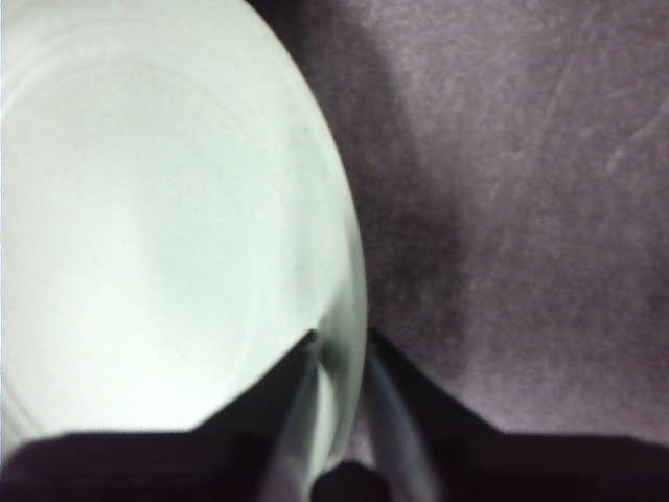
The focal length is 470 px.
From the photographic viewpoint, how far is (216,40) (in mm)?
134

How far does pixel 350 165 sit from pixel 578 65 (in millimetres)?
62

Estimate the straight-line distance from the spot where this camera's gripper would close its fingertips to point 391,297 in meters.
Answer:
0.02

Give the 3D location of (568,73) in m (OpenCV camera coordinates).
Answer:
(0.055, -0.043, 0.115)

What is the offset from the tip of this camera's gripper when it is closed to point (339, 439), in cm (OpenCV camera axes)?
(-0.1, 2.8, -0.1)

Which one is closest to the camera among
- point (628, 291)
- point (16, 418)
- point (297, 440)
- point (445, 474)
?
point (445, 474)

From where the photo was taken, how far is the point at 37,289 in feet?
0.55

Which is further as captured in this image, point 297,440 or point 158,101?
point 158,101

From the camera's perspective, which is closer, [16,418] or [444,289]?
[444,289]

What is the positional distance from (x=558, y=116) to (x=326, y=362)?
0.09m

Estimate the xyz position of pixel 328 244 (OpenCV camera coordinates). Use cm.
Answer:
(-0.4, -0.2, 13.2)

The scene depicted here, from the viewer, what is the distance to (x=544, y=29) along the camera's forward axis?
11.6 cm

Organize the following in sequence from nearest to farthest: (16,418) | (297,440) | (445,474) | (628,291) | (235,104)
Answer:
(445,474) → (297,440) → (628,291) → (235,104) → (16,418)

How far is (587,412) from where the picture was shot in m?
0.12

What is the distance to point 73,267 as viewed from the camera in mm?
161

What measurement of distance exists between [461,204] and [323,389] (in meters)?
0.06

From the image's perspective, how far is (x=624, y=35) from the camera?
0.11 m

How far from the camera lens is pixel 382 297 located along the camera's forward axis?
0.14 m

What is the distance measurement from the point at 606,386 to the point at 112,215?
0.15 metres

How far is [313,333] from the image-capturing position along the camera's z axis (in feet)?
0.41

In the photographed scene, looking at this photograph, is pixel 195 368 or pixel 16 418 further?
pixel 16 418

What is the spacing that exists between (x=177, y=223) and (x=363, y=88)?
70 mm

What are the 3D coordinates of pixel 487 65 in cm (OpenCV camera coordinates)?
(3.7, -4.7, 12.2)

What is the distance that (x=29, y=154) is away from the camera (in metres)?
0.16

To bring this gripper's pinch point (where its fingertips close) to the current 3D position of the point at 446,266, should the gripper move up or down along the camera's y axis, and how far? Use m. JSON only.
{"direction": "up", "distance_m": 0.021}

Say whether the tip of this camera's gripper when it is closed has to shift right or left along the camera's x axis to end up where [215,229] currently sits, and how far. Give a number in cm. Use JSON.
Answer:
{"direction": "left", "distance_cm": 3.8}

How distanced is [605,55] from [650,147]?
24 mm
